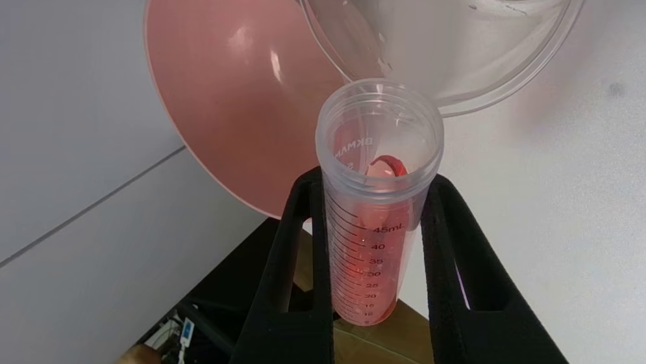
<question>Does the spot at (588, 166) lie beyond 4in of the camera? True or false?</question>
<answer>true</answer>
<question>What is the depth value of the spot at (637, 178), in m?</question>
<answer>Looks like 0.202m.</answer>
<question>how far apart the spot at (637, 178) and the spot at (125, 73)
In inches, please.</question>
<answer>Close to 13.6in.</answer>
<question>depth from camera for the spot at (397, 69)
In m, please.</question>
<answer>Around 0.248m.</answer>
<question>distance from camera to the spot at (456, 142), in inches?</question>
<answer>I'd say 9.9in.</answer>
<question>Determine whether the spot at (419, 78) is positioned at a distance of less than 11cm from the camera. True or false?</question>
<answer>false</answer>
